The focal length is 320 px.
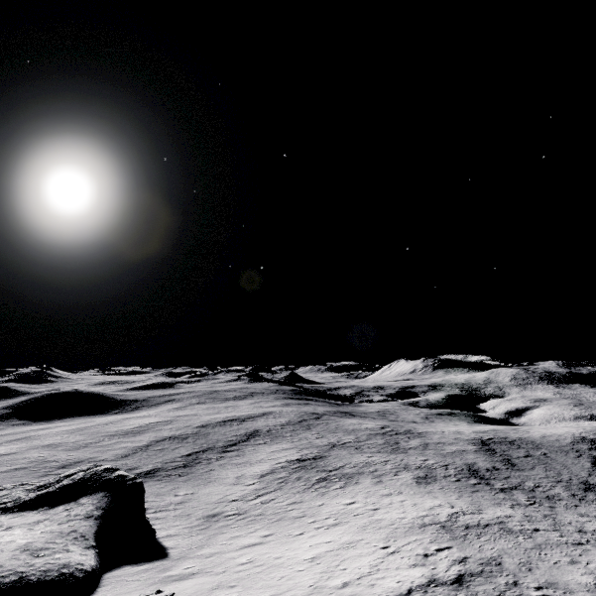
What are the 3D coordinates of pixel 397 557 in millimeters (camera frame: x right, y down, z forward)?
(6066, 16106, 18892)

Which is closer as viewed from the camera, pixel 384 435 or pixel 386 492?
pixel 386 492

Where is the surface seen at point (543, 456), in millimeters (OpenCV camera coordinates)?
(36550, 24113, 46350)

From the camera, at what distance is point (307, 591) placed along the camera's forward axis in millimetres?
15506

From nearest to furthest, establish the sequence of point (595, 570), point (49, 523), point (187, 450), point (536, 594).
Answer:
point (536, 594), point (595, 570), point (49, 523), point (187, 450)

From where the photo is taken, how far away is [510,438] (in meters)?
56.4

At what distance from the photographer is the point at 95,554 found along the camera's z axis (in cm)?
2103

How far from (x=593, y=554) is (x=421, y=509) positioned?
11543 millimetres

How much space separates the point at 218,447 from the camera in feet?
192

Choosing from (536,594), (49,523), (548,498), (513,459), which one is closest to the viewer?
(536,594)

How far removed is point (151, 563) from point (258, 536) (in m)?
7.81

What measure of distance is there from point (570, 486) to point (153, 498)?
49.4 m

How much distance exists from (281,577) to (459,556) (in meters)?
10.9

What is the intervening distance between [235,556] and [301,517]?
9002 mm

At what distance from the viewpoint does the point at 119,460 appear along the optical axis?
176 ft

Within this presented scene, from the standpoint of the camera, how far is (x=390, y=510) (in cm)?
2802

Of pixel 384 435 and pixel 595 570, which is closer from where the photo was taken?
pixel 595 570

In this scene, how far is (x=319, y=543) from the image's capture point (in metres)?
21.9

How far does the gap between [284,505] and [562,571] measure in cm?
2337

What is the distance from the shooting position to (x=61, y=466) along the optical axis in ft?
168

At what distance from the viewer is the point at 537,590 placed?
15.2 m

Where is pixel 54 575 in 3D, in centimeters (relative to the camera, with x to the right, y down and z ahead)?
(-1381, 1592, 1749)

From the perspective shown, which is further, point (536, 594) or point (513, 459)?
point (513, 459)
